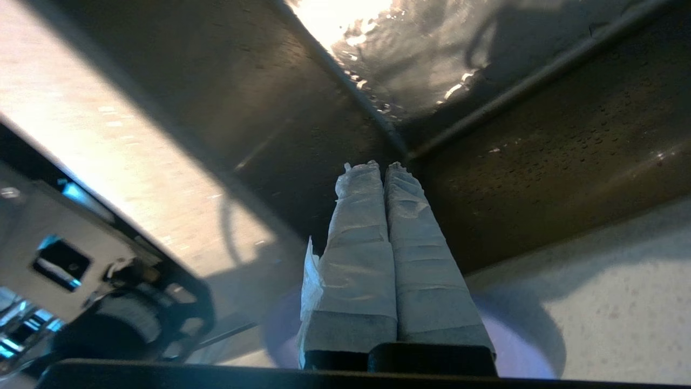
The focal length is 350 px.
is the point at column 559, row 61 further away than 47 centimeters from cam -> No
Depth reading at the point at column 398, row 59? (Unit: cm) Tell me briefly. -> The camera is 36.3 centimeters from the point at column 398, row 59.
How far away does the point at column 492, row 23 sit from the point where this was shot? (Unit: cm) Tell me briefly. -> I'd estimate 32.4 centimeters.
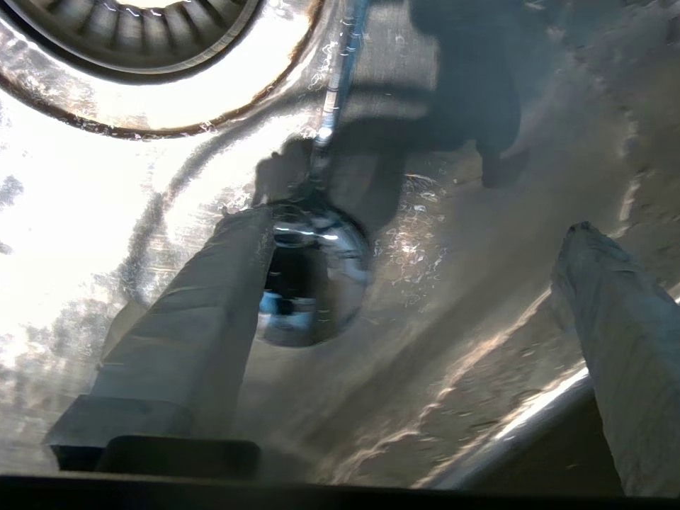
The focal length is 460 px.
is the point at column 635, row 181 further away than 11 centimeters from cam -> Yes
Depth reading at the point at column 491, row 185? (Unit: cm) Tell me briefly. -> The camera is 16.5 centimeters from the point at column 491, row 185.
How far away does the point at column 6, row 237 sit from the point where this was shot? (Unit: cm) Tell me briefly. -> I'd estimate 16.9 centimeters.
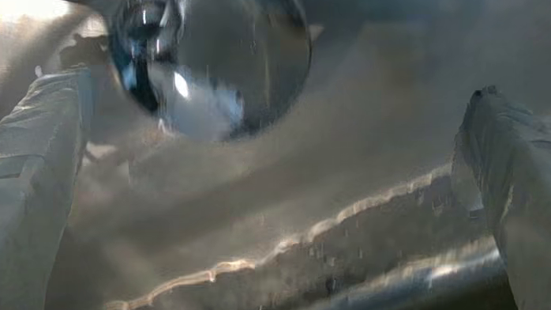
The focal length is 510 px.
is the point at column 372, row 34 further away than 33 centimeters from cam -> No
Depth reading at the point at column 339, row 164? (Unit: cm) Tell me briefly. -> The camera is 16.9 centimeters from the point at column 339, row 164.
How far away does the point at column 57, row 22 sit from the point where this was shot? (Unit: cm) Tell me briefly. -> I'd estimate 12.8 centimeters.
